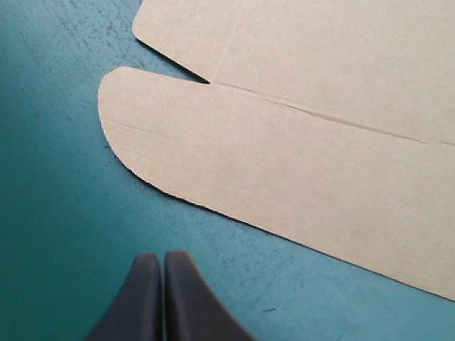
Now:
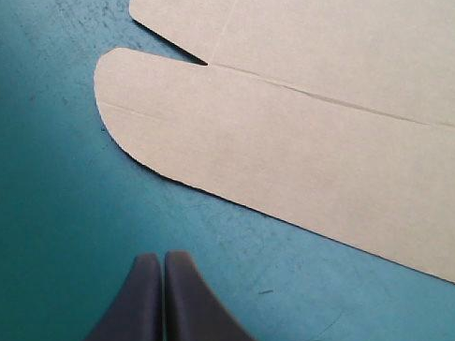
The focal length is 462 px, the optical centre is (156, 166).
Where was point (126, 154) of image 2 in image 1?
[130, 171]
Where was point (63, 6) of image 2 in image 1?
[68, 25]
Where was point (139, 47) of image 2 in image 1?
[142, 66]
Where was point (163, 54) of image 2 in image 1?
[166, 73]
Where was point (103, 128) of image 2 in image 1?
[106, 146]
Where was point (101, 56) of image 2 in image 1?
[105, 75]
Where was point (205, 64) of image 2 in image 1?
[207, 82]
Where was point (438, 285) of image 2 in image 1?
[441, 304]
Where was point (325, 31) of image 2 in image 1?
[325, 51]
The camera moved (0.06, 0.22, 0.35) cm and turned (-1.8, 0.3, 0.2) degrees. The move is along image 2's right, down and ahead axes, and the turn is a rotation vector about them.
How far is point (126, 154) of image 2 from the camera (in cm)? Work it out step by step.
In image 1: (130, 171)
Lens distortion: small
With the camera's turn undone = (130, 171) rotated by (1.8, -0.3, -0.2) degrees = (128, 157)
Disparity in y = 157 - 154 = 3 px, too small to triangulate
Depth by eye ≈ 37.3 cm
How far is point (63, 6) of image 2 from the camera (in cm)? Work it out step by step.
In image 1: (68, 25)
Lens distortion: small
With the camera's turn undone = (68, 25) rotated by (1.8, -0.3, -0.2) degrees = (64, 9)
Disparity in y = 9 - 6 = 3 px, too small to triangulate
Depth by eye ≈ 44.9 cm
